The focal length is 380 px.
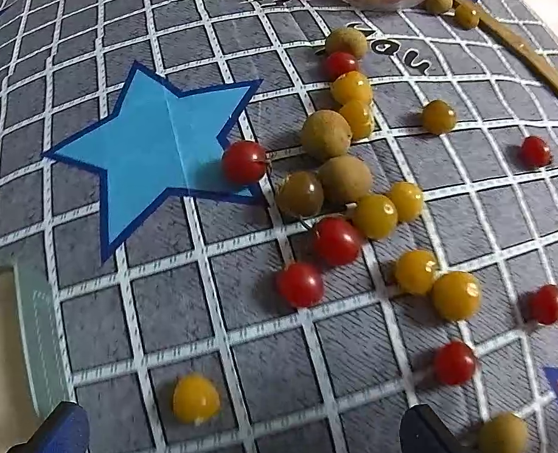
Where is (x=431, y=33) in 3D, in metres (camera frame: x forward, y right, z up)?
(0.255, 0.122, 0.159)

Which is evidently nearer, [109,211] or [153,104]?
[109,211]

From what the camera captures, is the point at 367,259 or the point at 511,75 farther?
the point at 511,75

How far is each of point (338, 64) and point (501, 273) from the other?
5.88 inches

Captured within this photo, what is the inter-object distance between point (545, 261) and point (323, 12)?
0.227 m

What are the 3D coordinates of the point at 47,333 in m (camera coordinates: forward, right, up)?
(0.139, -0.103, -0.044)

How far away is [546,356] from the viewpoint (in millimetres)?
164

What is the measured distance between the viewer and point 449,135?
0.213 m

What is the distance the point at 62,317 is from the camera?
15.6 cm

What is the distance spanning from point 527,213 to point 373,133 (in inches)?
4.24

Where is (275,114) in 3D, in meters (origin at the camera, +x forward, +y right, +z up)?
(0.208, -0.001, 0.064)

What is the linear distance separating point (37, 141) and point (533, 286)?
1.010 feet

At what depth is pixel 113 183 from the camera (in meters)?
0.186

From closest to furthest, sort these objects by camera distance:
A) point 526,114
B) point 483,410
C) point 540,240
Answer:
point 483,410
point 540,240
point 526,114

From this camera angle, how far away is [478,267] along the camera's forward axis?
0.180 m

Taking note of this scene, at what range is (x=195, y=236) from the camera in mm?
176

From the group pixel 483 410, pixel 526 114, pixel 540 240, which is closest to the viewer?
pixel 483 410

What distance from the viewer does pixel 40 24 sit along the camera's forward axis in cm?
24.8

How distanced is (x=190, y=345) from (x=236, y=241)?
5.3cm

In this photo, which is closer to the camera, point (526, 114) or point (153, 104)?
point (153, 104)

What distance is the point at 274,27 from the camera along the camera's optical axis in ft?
0.787

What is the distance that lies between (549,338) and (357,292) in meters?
0.123

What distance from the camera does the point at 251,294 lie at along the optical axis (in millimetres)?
166
